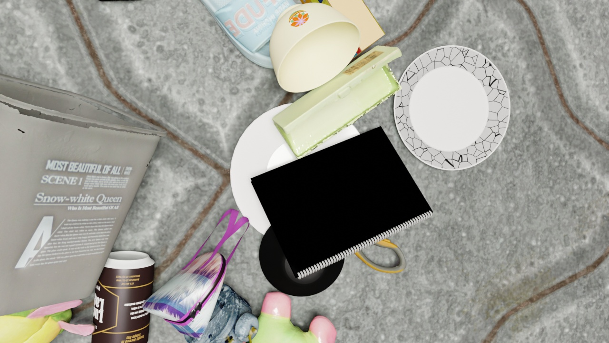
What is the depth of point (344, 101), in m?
0.569
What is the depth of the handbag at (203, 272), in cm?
57.9
